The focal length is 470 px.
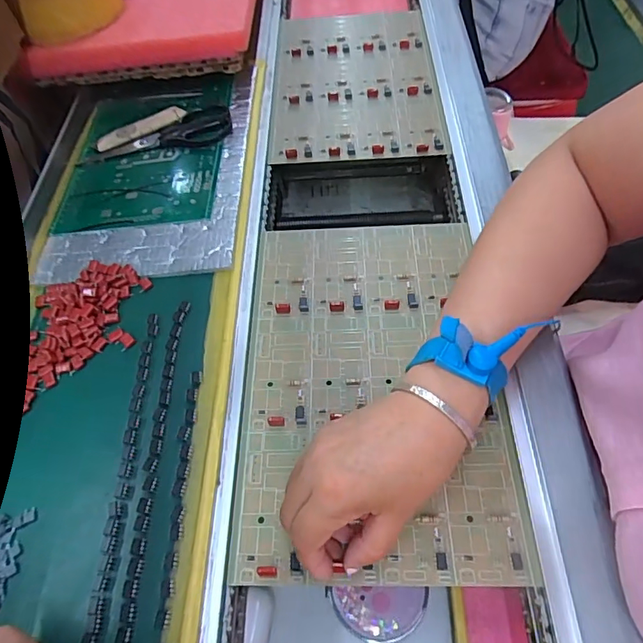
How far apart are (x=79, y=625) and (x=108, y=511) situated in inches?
2.40

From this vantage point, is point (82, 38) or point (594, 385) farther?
point (82, 38)

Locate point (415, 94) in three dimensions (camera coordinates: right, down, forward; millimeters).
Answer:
(106, -257, 536)

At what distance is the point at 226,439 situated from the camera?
0.335 m

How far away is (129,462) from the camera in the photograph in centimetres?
32.0

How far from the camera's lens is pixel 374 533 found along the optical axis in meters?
0.266

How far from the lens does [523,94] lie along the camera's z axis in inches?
39.15

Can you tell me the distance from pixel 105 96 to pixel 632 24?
2.175 meters

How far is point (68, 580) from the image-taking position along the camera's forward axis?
11.26 inches

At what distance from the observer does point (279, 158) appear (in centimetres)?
49.7

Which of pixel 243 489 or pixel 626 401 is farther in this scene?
pixel 243 489

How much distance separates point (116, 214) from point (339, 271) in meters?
0.218

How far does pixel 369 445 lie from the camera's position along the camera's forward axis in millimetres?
254

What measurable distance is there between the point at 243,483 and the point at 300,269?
0.184 m

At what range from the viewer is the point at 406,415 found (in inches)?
10.37

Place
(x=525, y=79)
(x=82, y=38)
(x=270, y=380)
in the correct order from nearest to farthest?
(x=270, y=380) < (x=82, y=38) < (x=525, y=79)

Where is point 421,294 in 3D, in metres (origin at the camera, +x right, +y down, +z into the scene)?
(0.083, -0.022, 0.392)

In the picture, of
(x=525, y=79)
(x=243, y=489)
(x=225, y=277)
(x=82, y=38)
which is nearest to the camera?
(x=243, y=489)

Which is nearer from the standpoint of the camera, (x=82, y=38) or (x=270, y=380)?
(x=270, y=380)

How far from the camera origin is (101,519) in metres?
0.305

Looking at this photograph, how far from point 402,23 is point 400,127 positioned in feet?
0.669

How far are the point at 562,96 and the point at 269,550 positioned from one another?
1074mm

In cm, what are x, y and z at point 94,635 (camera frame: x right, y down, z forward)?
(-12.7, 17.6, 26.6)
